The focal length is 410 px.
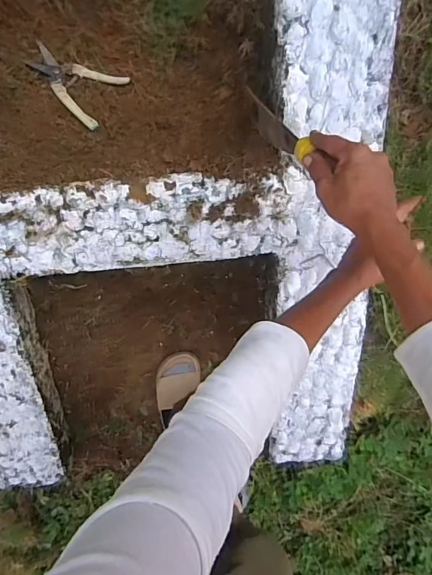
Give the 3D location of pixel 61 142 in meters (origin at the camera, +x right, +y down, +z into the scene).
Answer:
(-0.250, -0.234, 0.647)

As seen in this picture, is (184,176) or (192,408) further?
(184,176)

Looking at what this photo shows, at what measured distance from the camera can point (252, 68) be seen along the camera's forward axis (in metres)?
0.65

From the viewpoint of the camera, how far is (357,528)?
47.77 inches

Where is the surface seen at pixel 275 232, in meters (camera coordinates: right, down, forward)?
(0.099, -0.093, 0.695)

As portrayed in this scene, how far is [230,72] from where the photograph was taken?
66.2cm

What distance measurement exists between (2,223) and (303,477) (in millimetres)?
978

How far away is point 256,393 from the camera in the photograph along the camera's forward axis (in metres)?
0.35

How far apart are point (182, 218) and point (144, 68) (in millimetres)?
256

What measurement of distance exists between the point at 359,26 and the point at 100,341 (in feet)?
2.57

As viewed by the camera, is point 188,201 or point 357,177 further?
point 188,201

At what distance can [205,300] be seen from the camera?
99.1 cm

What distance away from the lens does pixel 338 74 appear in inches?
23.22

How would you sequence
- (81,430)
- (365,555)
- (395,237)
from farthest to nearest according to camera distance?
(365,555), (81,430), (395,237)

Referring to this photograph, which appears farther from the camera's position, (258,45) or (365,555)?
(365,555)

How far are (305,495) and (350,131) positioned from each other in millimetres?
972

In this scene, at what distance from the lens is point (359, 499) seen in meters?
1.21

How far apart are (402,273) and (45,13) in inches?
27.11

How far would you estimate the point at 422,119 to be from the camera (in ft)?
2.31

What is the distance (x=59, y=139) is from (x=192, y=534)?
60.8 cm

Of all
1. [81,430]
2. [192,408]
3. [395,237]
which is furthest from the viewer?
[81,430]

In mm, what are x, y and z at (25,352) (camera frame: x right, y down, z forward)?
(-367, 124, 775)

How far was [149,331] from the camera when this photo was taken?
1014 mm
